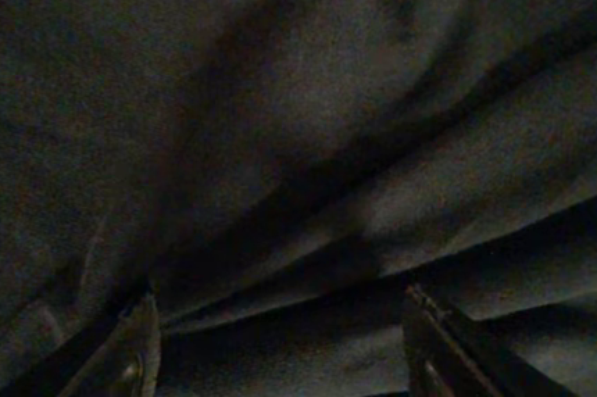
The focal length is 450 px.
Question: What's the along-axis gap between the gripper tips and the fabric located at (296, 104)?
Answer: ~22 millimeters

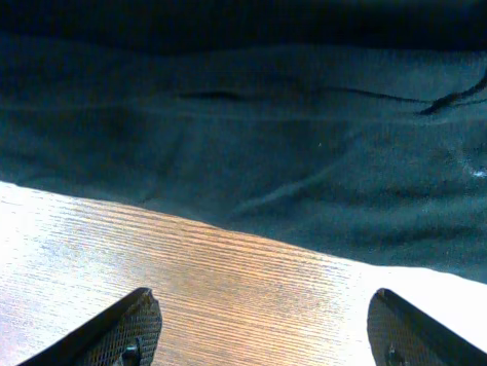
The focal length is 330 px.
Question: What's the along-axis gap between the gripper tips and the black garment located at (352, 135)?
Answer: ~43 millimeters

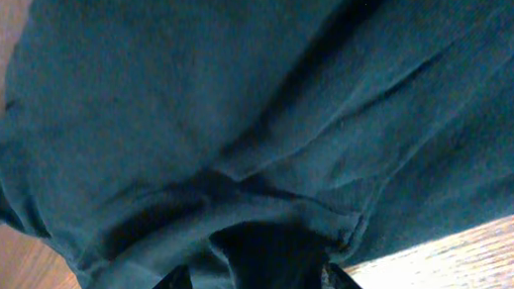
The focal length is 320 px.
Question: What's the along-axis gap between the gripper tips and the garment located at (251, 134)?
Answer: ~28 millimeters

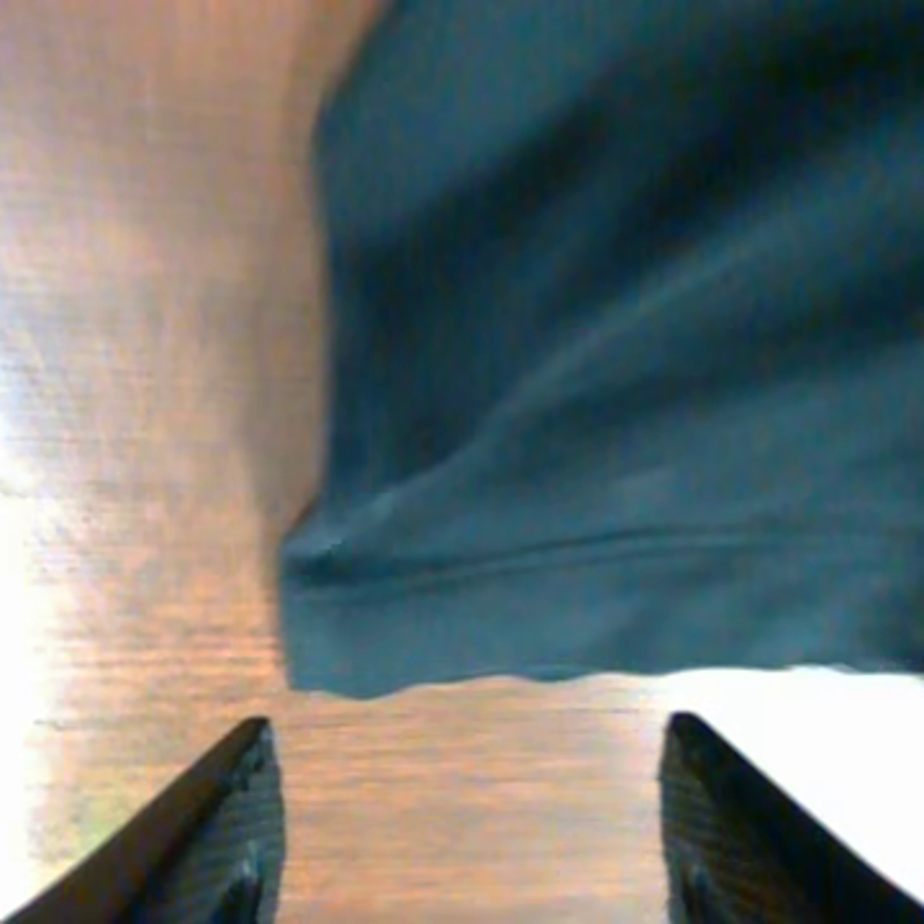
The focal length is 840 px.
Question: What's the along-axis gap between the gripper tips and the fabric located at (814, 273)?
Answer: ~36 millimeters

